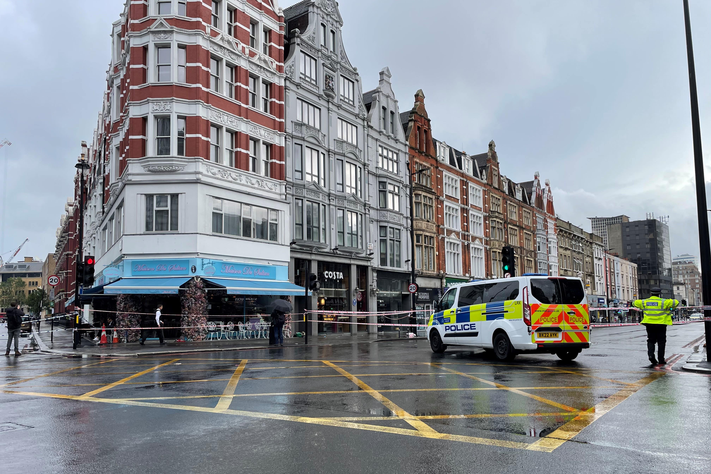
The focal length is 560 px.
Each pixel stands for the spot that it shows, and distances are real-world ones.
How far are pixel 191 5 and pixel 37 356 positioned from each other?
17.5 m

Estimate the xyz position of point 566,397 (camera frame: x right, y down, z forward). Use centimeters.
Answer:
(317, 240, 844)

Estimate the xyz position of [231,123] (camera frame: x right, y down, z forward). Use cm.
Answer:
(-626, -575, 2845)

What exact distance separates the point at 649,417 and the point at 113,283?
2246cm

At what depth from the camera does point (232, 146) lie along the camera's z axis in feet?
94.4

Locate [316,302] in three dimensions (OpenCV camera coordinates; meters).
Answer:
(-2.24, 3.79, 32.72)

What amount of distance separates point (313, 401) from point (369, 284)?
1143 inches

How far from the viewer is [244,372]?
40.6 ft

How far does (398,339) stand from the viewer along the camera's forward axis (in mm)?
28094

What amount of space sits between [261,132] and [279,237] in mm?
5734

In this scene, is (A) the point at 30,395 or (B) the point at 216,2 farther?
(B) the point at 216,2

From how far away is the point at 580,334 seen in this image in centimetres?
1373

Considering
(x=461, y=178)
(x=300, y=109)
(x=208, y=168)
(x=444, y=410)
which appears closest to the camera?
(x=444, y=410)

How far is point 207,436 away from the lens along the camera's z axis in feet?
20.1

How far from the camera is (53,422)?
7086 mm

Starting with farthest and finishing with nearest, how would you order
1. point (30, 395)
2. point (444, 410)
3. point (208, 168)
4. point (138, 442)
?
point (208, 168) → point (30, 395) → point (444, 410) → point (138, 442)

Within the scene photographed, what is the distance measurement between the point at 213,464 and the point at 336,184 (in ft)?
100

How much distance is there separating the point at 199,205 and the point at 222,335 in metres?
6.14

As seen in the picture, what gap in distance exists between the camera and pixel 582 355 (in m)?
15.6

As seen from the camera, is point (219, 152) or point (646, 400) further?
point (219, 152)

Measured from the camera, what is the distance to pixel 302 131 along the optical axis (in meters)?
32.8

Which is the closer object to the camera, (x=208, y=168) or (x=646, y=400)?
(x=646, y=400)

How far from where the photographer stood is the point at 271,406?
785 cm
